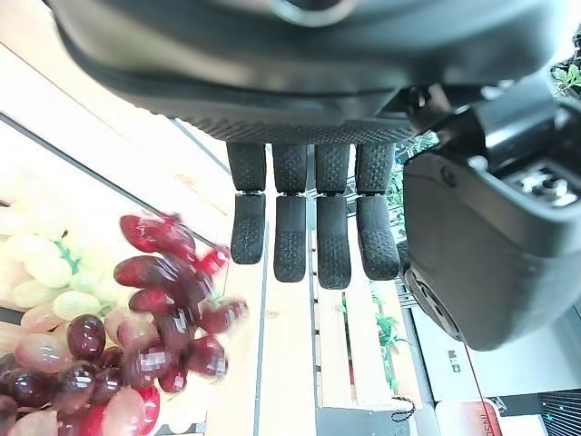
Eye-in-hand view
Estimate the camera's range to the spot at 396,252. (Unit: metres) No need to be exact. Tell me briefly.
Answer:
The estimated depth of the spot at 396,252 from the camera is 0.12 m.
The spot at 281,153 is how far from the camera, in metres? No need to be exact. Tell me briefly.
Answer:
The spot at 281,153 has a depth from the camera of 0.12 m.
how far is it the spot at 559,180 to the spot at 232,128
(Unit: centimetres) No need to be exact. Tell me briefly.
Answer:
The real-world distance between the spot at 559,180 and the spot at 232,128 is approximately 8 cm.
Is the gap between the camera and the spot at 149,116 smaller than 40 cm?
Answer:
yes
